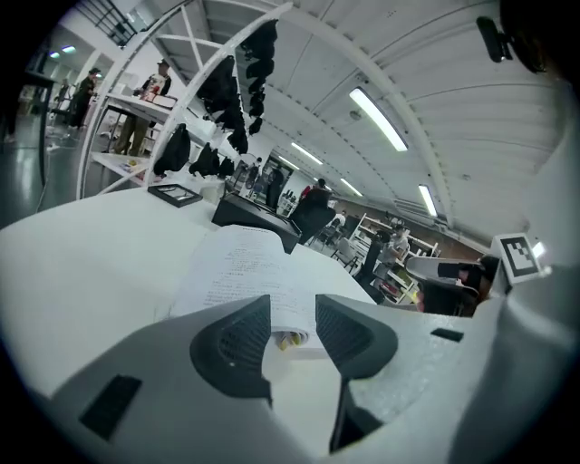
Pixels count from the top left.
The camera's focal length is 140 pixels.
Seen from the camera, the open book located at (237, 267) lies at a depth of 18.1 centimeters.
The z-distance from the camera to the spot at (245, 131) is 130.6 centimeters.
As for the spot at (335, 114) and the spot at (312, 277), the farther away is the spot at (335, 114).
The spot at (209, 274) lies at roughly 16.0 centimeters from the camera.
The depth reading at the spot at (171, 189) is 31.9 centimeters.
